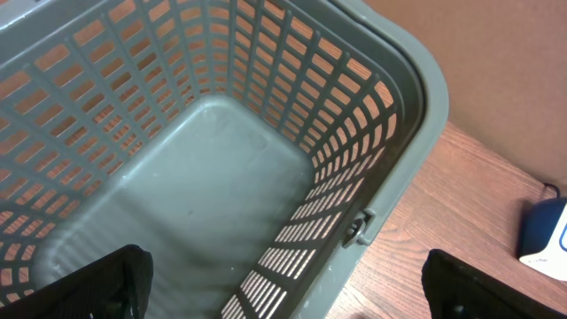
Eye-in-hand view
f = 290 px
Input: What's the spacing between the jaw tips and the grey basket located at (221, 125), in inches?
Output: 15.4
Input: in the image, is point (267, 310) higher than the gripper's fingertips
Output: no
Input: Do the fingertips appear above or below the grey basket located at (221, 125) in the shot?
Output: below
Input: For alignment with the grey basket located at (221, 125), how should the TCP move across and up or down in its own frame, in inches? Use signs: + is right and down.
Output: [-4.0, 3.2]
